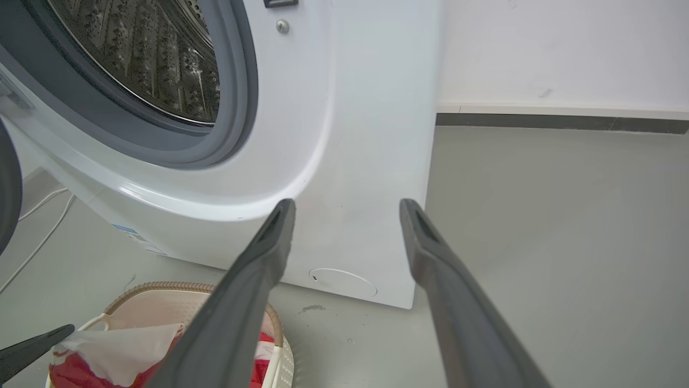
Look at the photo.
Tell me how far it is between the dark skirting at (539,122) and the point at (384,177). Answer in metres.
0.749 metres
What's the depth of the dark skirting at (539,122) in this frame, in metres?
0.734 metres
How far does the point at (384,177) lie from the point of view of this shot, in metres?
0.230 metres
Which one's further back, the point at (572,208) or the machine at (350,134)?
the point at (572,208)
Compare the point at (367,61) with the point at (408,143): which one is closer to the camera?
the point at (367,61)
Along the viewing direction, how far away is the point at (515,101), in metres?
0.718 metres
